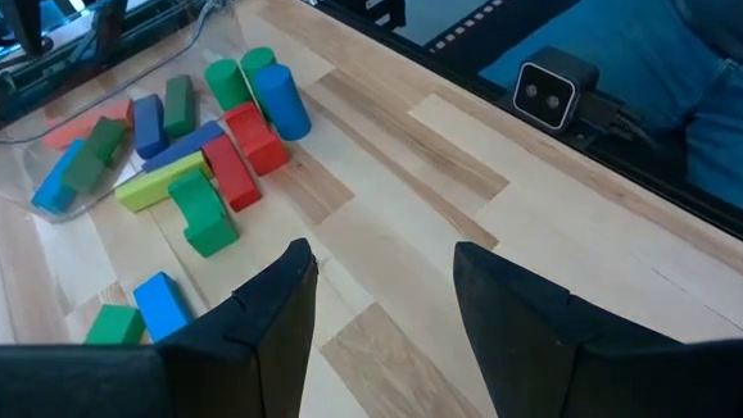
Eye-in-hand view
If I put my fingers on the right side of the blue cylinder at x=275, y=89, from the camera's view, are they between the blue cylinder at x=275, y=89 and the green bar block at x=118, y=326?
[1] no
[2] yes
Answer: 1
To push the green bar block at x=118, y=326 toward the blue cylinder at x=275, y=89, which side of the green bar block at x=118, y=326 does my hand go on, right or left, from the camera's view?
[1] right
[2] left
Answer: 2
